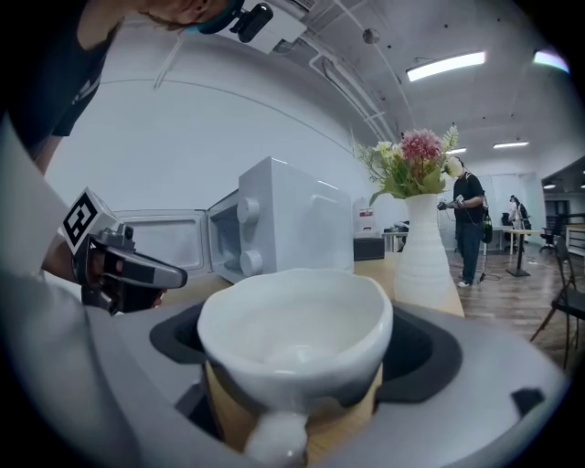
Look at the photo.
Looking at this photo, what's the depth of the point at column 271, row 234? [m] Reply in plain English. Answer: The point at column 271, row 234 is at a depth of 0.173 metres.
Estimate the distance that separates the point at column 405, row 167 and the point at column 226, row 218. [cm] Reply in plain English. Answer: Measured point to point, the point at column 405, row 167 and the point at column 226, row 218 are 55.6 centimetres apart.
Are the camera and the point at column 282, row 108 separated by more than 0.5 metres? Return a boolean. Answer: true
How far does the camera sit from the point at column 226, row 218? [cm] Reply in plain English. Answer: From where the picture was taken, the point at column 226, row 218 is about 50.2 centimetres away.
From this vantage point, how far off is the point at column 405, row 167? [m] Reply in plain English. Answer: The point at column 405, row 167 has a depth from the camera of 0.176 metres.
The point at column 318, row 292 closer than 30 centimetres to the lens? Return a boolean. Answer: true
